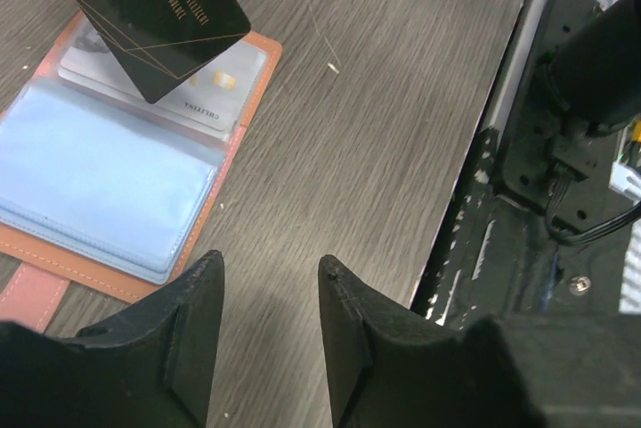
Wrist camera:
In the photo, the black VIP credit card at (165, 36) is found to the left of the gripper.
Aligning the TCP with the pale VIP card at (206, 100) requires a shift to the left.
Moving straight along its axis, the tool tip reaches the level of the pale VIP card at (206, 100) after 0.088 meters.
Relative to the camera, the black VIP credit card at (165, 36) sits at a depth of 0.150 meters.
